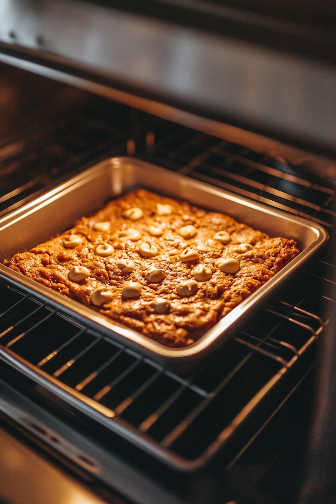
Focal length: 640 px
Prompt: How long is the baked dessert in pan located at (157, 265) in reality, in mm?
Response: 260 millimetres.

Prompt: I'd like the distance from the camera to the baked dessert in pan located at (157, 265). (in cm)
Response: 57.4 centimetres.

